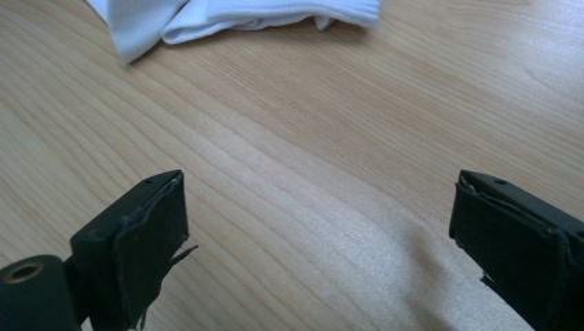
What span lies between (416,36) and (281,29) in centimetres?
7.9

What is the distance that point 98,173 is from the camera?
0.494ft

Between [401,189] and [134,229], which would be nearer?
[134,229]

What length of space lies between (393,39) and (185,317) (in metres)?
0.172

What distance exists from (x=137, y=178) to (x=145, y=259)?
91 millimetres

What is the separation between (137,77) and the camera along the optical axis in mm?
178

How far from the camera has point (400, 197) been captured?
0.417 feet

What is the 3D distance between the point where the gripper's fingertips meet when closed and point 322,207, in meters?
0.021

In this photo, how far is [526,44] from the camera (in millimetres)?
156

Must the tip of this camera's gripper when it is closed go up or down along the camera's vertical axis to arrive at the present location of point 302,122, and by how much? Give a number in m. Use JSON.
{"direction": "up", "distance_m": 0.028}

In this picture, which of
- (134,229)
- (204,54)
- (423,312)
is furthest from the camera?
(204,54)

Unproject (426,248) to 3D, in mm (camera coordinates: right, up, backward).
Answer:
(53, -33, -117)

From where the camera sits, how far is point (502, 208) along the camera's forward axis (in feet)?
0.231

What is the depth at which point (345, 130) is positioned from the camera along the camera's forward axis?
0.145m

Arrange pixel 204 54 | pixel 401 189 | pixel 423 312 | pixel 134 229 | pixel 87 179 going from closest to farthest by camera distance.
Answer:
pixel 134 229 → pixel 423 312 → pixel 401 189 → pixel 87 179 → pixel 204 54

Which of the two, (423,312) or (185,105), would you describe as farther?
(185,105)

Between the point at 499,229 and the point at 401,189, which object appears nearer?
the point at 499,229

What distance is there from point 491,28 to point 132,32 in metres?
0.202

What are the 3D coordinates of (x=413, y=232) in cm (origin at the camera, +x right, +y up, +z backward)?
(4.9, -2.7, -12.0)

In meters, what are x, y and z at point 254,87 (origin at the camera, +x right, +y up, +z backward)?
(-0.020, 0.042, -0.164)

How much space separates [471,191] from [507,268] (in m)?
0.020

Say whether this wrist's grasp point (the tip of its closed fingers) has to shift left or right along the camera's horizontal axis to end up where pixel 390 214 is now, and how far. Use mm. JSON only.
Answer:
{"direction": "right", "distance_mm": 32}

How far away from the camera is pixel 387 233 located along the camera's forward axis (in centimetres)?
12.1

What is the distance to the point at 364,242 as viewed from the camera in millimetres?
121

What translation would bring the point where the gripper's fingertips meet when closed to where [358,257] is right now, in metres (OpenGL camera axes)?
(0.018, -0.030, -0.006)

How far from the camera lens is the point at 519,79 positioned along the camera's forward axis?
0.147 meters

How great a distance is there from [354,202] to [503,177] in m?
0.064
